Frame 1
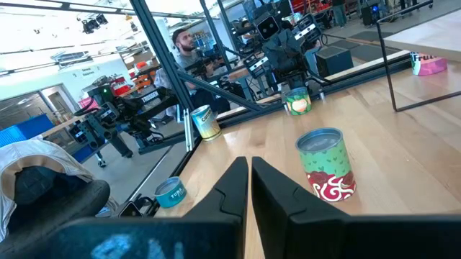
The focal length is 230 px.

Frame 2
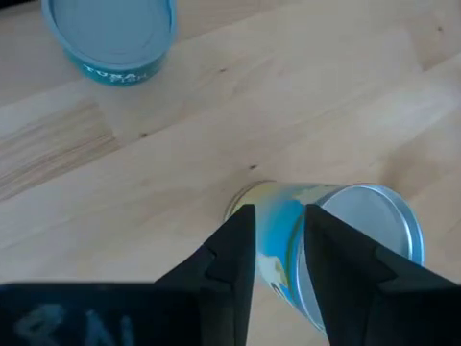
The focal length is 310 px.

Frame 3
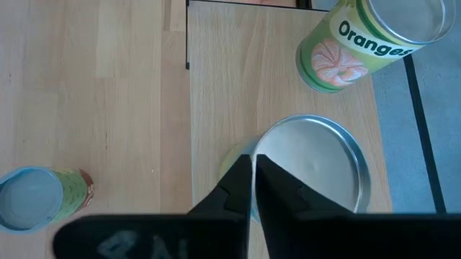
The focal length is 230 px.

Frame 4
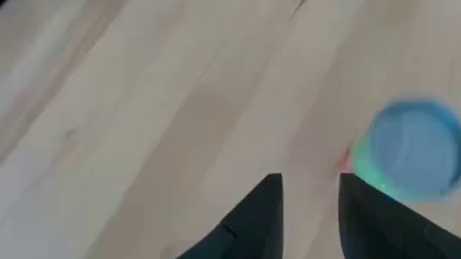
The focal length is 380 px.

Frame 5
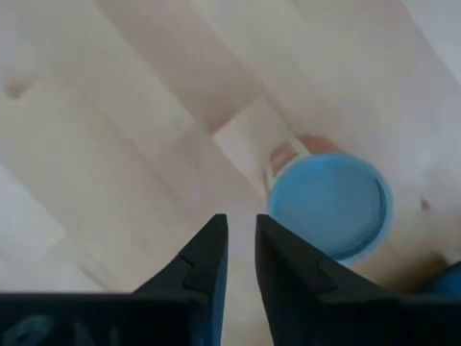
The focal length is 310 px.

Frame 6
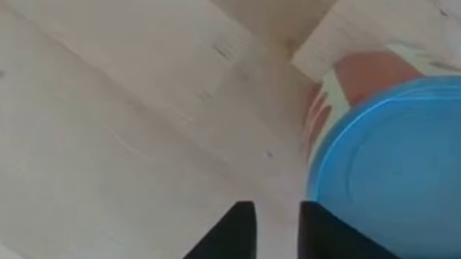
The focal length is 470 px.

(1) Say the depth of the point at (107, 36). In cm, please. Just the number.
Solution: 17.7
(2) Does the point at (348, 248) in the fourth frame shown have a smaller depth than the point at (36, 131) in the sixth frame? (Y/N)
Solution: Y.
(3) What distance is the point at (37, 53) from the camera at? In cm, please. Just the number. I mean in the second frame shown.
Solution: 18.1
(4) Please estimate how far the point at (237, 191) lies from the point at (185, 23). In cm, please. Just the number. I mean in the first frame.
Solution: 444.9
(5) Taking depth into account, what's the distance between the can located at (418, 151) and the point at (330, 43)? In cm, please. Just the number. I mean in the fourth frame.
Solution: 14.8
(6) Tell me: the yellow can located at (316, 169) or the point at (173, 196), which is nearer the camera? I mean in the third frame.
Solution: yellow can located at (316, 169)
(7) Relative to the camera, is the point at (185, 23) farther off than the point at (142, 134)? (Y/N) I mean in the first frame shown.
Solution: Y.
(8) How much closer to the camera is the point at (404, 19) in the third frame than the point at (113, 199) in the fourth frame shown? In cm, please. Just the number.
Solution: 14.6
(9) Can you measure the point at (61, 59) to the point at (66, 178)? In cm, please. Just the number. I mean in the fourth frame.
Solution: 10.3
